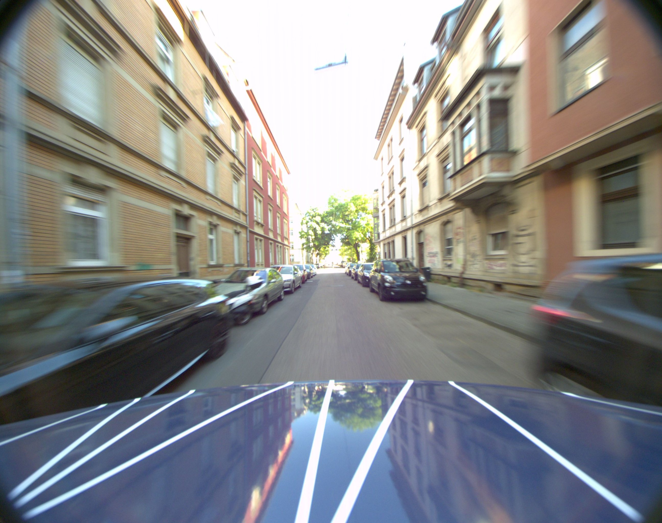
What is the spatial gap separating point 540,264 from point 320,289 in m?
10.2

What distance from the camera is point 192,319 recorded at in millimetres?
3381

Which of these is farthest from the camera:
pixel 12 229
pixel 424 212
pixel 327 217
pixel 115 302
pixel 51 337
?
pixel 327 217

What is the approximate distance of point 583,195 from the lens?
558 cm

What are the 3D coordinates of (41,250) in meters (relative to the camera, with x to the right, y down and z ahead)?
(-5.94, -0.29, 4.76)

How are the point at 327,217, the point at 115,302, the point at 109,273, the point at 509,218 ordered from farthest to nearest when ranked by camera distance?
the point at 327,217, the point at 509,218, the point at 109,273, the point at 115,302

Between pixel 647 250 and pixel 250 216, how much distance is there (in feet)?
58.4

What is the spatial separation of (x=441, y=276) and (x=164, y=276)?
12.9m

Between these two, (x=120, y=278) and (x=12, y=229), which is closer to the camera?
(x=12, y=229)

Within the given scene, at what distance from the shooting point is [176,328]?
301 centimetres

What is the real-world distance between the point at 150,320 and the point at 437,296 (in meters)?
9.70

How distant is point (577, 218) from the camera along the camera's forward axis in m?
5.78

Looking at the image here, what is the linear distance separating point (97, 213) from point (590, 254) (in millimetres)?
12373

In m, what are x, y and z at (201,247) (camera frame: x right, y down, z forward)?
(-5.96, -0.73, 10.57)

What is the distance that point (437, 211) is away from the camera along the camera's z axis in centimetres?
1332

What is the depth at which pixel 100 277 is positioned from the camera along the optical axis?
5916mm

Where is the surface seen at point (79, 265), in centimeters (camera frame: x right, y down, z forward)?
(-620, 4, 570)

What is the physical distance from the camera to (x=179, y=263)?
30.9 ft

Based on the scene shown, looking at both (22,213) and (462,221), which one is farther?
(462,221)

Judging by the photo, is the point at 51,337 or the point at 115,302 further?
the point at 51,337

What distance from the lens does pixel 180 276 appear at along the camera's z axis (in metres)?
9.34

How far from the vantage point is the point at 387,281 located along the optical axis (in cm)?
868

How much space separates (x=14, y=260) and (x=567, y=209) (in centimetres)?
1206
